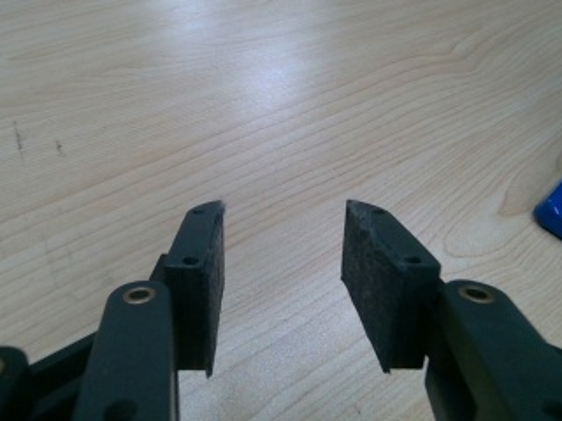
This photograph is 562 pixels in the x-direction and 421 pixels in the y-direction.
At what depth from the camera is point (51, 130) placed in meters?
0.224

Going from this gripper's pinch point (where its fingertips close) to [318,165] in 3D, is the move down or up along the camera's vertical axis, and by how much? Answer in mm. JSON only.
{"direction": "up", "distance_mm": 33}

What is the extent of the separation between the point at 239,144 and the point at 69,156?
100 mm

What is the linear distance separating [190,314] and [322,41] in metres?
0.285

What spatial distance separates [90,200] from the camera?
19.3 centimetres

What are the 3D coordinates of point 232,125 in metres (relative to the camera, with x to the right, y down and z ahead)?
(-0.031, -0.053, 0.238)

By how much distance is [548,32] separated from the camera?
33.4 cm

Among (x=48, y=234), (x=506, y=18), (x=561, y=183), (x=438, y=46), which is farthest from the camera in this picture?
(x=506, y=18)

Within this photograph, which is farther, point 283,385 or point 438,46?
point 438,46

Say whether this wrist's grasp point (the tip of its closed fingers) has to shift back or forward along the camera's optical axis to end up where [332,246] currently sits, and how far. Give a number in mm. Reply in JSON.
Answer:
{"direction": "forward", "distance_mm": 74}

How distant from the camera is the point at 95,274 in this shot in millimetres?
168

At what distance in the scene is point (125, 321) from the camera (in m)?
0.063

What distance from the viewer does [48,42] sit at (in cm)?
28.5

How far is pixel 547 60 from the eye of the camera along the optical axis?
307 millimetres

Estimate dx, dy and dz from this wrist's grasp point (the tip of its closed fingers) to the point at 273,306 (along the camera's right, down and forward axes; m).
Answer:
(-0.003, 0.034, 0.052)

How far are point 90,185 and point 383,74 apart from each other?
21.4cm

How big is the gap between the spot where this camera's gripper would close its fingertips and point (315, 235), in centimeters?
7.9

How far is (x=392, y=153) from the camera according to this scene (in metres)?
0.232

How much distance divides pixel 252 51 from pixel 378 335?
0.261 m

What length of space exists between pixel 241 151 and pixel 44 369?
6.92 inches

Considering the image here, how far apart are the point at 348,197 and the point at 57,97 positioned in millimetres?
203

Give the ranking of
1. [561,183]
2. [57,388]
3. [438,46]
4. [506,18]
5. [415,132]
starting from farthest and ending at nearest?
1. [506,18]
2. [438,46]
3. [415,132]
4. [561,183]
5. [57,388]

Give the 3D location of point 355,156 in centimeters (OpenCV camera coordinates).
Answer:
(4.3, -3.1, 22.8)

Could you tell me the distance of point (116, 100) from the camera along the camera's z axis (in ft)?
0.807

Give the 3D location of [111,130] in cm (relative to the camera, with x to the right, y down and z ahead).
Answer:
(-10.5, -5.0, 22.8)

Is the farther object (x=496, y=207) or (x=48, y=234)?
(x=496, y=207)

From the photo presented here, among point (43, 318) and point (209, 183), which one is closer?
point (43, 318)
